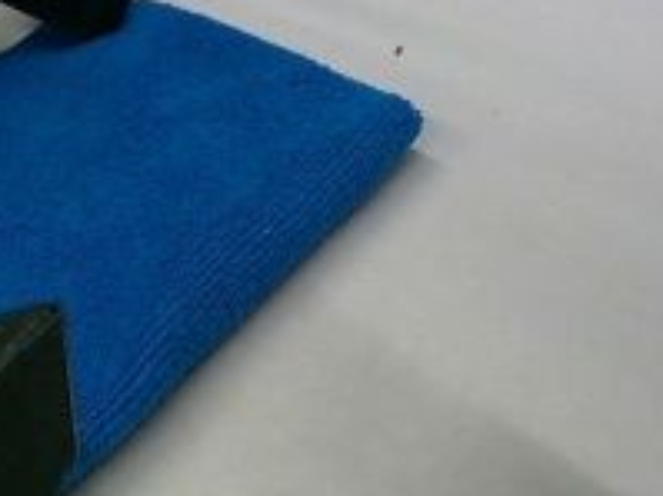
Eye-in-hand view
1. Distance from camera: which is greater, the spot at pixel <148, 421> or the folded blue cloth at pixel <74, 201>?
The more distant is the folded blue cloth at pixel <74, 201>.
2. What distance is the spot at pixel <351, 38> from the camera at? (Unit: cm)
Roughly 23.7 cm.
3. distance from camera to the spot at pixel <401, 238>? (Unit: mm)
Close to 181 mm.
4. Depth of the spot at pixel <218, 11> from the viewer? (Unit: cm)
It's 26.5 cm away.
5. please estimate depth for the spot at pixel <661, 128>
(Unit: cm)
It's 18.5 cm away.
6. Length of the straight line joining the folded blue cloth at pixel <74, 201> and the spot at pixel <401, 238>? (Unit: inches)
Close to 3.6 in.
